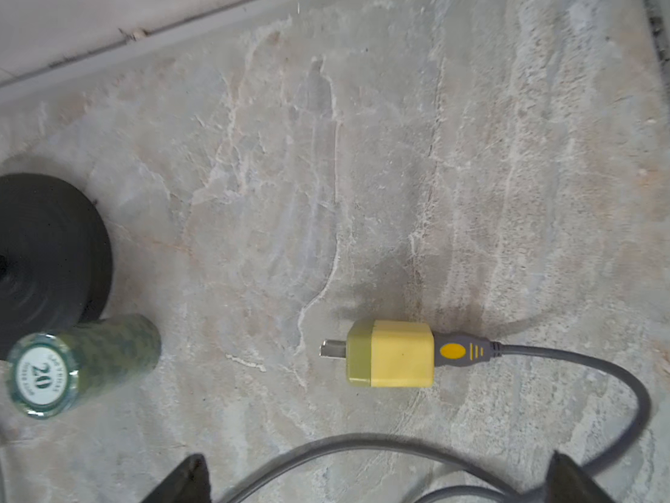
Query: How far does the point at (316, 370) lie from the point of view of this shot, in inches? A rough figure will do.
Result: It's 10 in away.
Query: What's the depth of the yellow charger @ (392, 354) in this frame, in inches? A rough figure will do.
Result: It's roughly 8 in from the lens.
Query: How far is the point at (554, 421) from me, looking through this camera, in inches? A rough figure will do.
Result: It's 9 in away.
